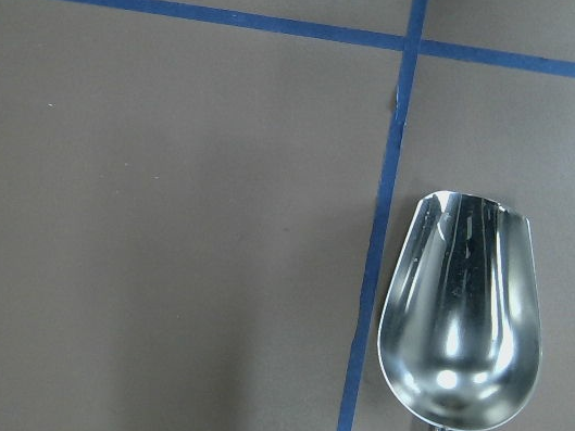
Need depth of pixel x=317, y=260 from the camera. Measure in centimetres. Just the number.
34.5
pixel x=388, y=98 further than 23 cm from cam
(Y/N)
Y
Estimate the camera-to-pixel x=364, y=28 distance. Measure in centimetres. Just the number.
34.7
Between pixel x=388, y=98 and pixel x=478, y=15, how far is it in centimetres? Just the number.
8.1
